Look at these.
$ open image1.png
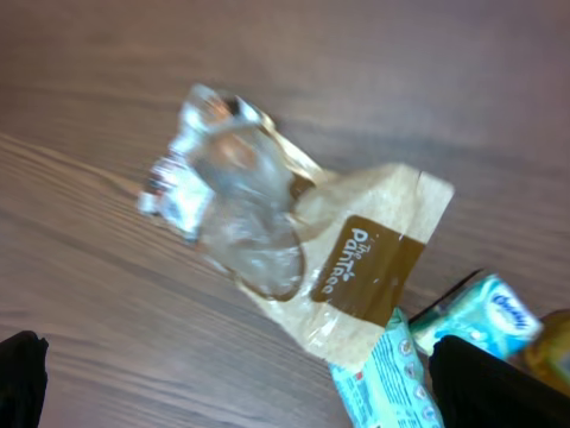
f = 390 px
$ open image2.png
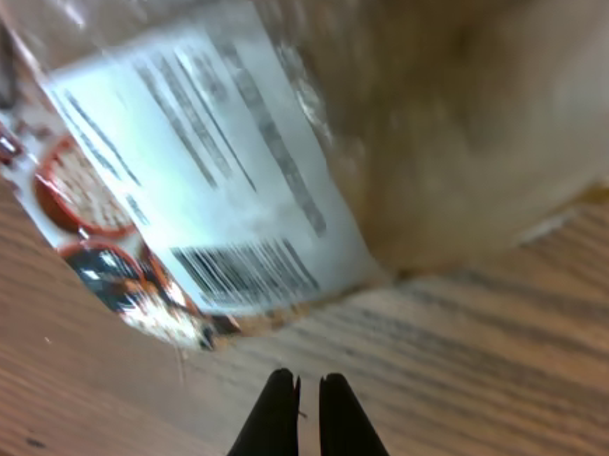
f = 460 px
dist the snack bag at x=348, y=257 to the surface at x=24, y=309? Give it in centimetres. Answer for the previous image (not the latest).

33.0 centimeters

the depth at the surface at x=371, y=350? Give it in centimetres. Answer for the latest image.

12.7 centimeters

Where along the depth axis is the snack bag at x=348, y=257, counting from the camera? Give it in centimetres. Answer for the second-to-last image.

27.5 centimeters

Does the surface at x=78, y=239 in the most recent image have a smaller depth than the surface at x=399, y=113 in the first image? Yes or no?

Yes

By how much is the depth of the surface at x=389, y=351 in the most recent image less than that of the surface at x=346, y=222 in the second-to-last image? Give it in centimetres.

14.1 centimeters

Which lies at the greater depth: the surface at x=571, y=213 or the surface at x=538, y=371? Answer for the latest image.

The surface at x=538, y=371

